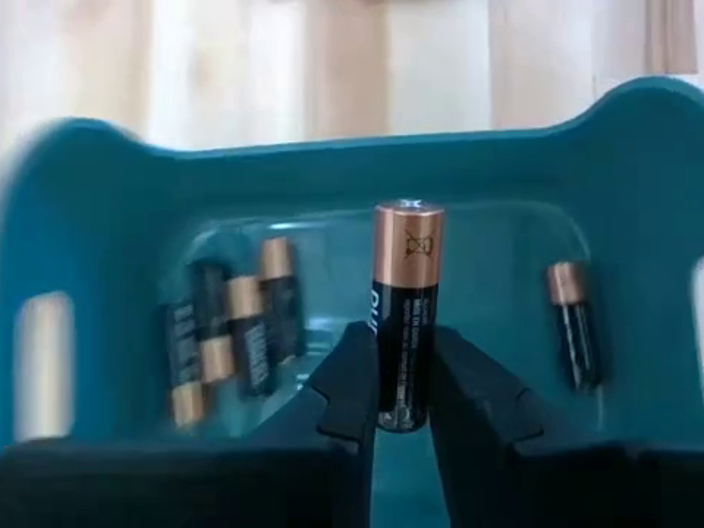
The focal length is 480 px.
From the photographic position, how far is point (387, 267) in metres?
0.094

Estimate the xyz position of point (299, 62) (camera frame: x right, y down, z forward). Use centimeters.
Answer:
(-2.3, -8.9, 21.0)

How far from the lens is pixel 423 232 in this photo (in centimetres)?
9.0

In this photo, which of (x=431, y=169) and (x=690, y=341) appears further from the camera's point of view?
(x=431, y=169)

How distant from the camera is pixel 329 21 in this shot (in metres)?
0.210

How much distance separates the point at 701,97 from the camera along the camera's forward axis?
0.118 m

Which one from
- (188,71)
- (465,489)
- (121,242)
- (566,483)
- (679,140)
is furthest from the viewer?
(188,71)

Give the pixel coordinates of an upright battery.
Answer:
(408,314)

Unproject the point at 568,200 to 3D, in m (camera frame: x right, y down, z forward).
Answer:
(0.085, -0.025, 0.184)

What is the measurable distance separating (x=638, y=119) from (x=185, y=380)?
179 mm

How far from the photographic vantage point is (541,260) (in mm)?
189

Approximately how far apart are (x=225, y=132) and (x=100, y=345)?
0.334ft

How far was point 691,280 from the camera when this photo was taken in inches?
5.44

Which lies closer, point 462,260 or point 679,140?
point 679,140

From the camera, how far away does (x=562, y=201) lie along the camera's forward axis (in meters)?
0.186

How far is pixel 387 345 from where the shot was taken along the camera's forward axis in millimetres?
96

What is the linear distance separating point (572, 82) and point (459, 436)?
0.179m

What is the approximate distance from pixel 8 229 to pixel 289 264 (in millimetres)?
91
